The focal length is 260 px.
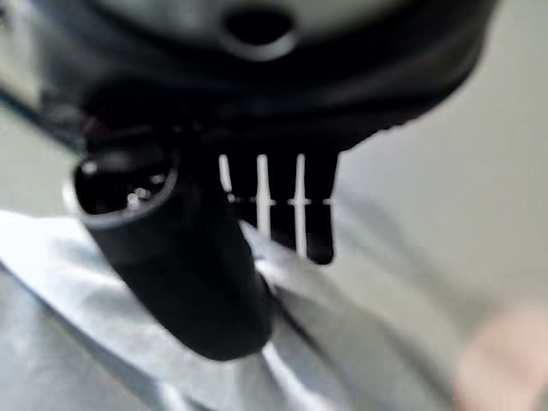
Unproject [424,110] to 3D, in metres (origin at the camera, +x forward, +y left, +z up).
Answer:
(0.069, -0.040, 0.028)

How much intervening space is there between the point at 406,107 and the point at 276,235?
0.244 feet

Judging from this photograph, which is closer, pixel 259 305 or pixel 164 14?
pixel 164 14

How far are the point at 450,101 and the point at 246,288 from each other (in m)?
0.463

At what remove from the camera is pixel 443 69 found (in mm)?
52

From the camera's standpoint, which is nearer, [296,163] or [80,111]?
[80,111]

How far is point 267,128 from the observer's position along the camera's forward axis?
0.077 m

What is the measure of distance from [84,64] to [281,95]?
34 millimetres

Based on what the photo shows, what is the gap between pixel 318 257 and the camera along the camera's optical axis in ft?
0.459

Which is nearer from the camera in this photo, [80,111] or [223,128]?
[80,111]

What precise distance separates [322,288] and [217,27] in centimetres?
9.1

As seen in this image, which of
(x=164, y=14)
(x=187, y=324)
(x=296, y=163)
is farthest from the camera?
(x=296, y=163)

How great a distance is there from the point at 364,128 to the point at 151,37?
57 mm

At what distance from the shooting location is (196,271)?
0.055 metres

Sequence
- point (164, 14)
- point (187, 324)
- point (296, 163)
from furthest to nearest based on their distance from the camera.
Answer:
1. point (296, 163)
2. point (187, 324)
3. point (164, 14)

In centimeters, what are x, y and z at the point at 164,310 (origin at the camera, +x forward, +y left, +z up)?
(5.8, 2.4, -2.1)

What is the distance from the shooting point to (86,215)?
4.6 centimetres

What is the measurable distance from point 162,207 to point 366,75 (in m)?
0.045

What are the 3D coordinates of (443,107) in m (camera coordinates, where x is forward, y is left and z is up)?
(0.395, -0.261, 0.163)

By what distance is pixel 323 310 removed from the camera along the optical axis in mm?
99

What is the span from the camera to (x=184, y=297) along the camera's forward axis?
2.26 inches

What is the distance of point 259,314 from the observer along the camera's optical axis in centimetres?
7.0

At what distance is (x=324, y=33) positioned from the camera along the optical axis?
4.1 centimetres
